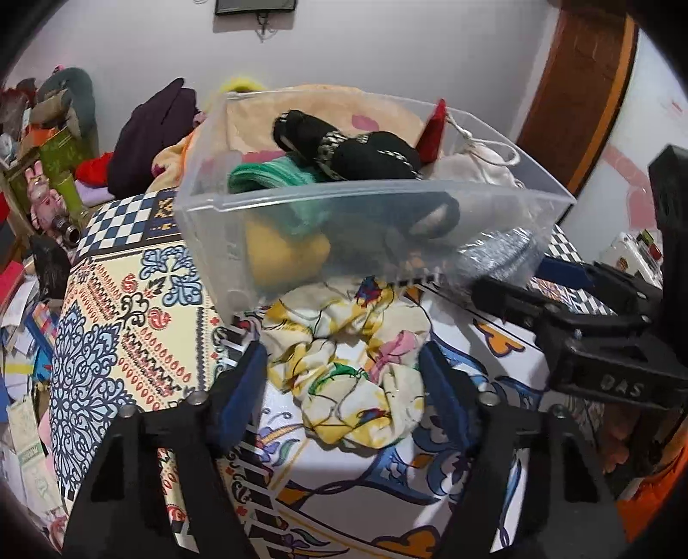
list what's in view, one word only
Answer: scrunchie
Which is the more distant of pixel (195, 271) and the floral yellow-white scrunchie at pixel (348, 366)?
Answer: pixel (195, 271)
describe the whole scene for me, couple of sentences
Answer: A gripper's dark jaws are around a floral fabric scrunchie on a patterned cloth, with a clear plastic bin of mixed soft items right behind it. Another black gripper-like device comes in from the right. The background is a cluttered room with piled clothes and papers on the left, a pale wall and a brown door.
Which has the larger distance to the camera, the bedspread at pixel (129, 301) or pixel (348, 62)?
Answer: pixel (348, 62)
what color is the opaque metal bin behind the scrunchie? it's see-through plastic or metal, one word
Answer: plastic
